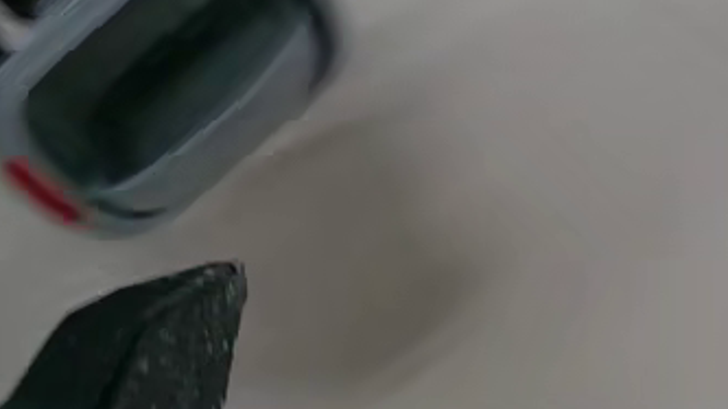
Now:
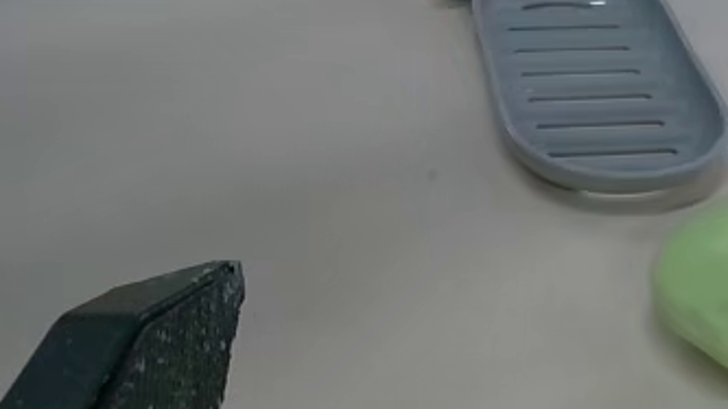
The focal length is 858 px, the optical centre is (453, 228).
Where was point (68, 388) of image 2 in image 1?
on the gripper
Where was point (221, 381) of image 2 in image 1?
on the gripper
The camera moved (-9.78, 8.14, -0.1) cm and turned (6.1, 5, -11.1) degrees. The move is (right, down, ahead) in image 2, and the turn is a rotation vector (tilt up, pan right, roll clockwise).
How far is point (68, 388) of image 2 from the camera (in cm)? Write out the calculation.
In image 1: it moves with the camera, so can't triangulate
Estimated depth ≈ 6.7 cm
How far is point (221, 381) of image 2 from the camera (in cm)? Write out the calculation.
In image 1: it moves with the camera, so can't triangulate
Estimated depth ≈ 9.7 cm
